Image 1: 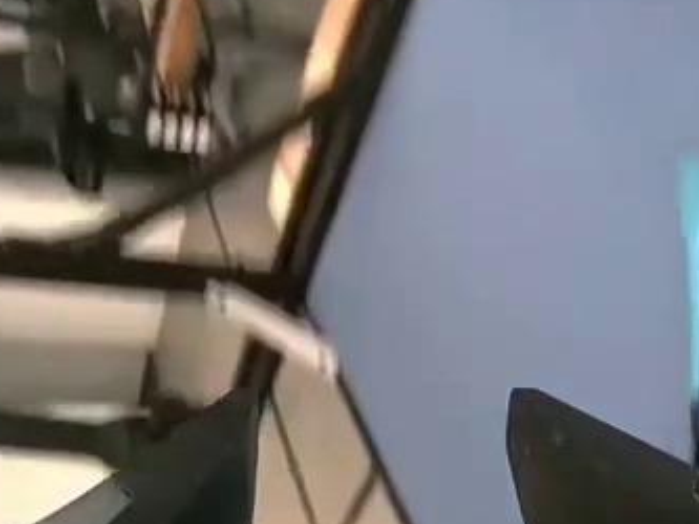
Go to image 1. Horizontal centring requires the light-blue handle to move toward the left.
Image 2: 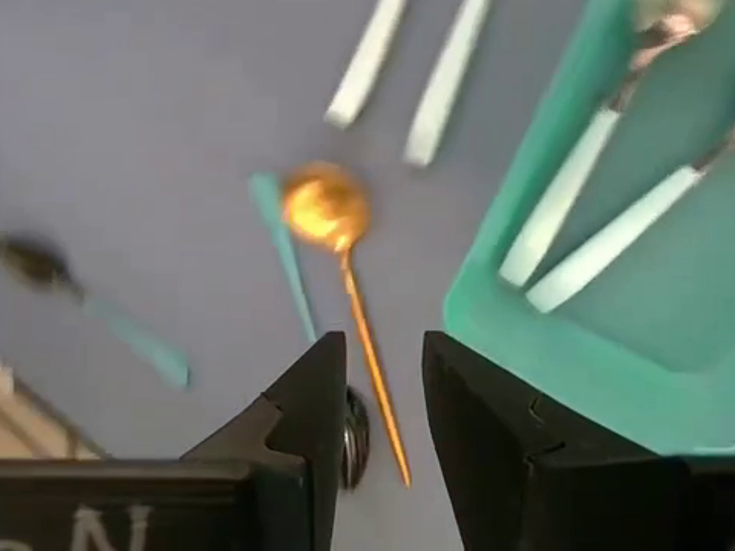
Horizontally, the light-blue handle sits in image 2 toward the left.
